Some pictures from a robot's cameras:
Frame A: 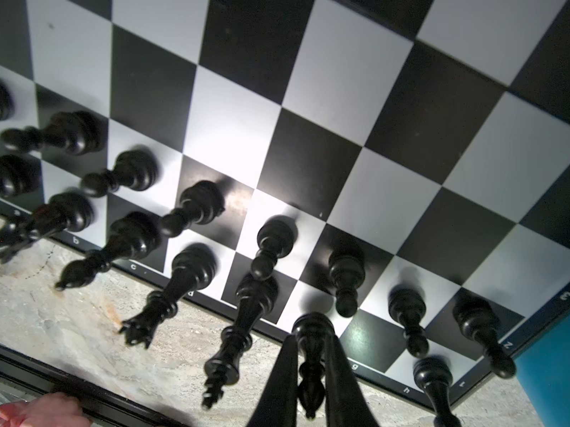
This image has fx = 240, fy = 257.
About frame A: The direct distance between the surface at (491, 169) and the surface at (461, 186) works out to 0.01 m.
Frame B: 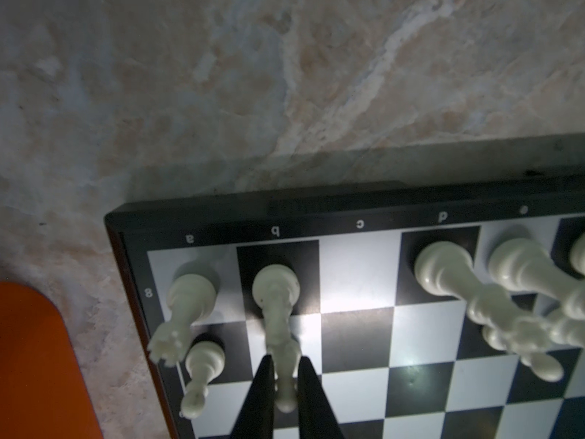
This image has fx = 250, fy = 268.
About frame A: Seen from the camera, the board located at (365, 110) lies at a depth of 0.08 m.
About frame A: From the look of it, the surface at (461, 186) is 0.08 m from the camera.
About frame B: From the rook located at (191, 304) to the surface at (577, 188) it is 0.15 m.
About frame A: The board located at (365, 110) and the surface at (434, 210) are 0.04 m apart.
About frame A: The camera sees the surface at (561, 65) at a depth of 0.06 m.
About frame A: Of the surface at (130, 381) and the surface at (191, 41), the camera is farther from the surface at (130, 381).
